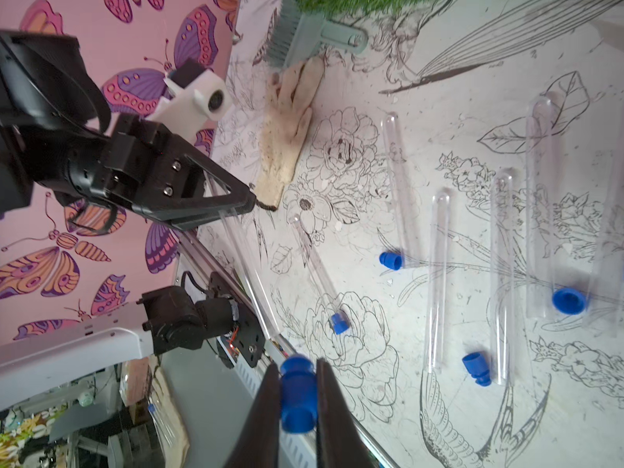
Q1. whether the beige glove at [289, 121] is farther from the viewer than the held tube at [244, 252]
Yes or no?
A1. No

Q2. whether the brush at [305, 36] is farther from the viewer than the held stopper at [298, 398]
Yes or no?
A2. Yes

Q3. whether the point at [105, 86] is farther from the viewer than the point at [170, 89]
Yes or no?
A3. Yes

